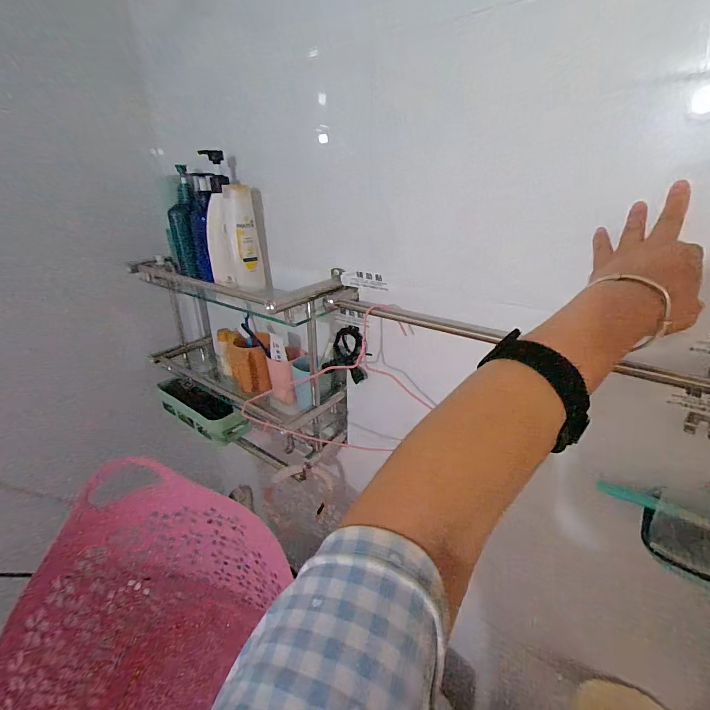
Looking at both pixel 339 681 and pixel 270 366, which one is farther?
pixel 270 366

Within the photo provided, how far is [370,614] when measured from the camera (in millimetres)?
154

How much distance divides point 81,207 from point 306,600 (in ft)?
2.187

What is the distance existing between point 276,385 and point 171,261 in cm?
36.1

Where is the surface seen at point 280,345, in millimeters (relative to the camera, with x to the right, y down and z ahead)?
(-141, -18, 697)

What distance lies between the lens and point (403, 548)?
17.1 centimetres

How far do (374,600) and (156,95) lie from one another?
2.746 ft

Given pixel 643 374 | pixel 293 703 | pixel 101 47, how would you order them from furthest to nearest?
pixel 101 47 > pixel 643 374 > pixel 293 703

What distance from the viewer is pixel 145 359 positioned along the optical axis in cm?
79.8

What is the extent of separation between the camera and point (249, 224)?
0.652m

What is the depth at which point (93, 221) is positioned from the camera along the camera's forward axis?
0.602m

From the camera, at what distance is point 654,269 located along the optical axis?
28.1 centimetres

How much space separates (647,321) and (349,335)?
1.471ft

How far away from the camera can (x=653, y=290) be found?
10.16 inches

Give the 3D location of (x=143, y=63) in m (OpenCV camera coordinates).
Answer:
(-0.378, -0.522, 0.662)

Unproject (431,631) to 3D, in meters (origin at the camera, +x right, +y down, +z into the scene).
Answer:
(0.033, 0.120, 0.160)

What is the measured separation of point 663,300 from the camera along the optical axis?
0.842 feet

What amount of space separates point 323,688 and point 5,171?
0.612 metres

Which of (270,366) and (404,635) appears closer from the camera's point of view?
(404,635)

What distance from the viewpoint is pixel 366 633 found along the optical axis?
15.0 cm

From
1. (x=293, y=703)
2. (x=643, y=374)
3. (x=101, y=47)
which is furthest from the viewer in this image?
(x=101, y=47)

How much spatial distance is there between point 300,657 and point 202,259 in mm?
779

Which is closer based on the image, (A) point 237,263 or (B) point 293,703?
(B) point 293,703
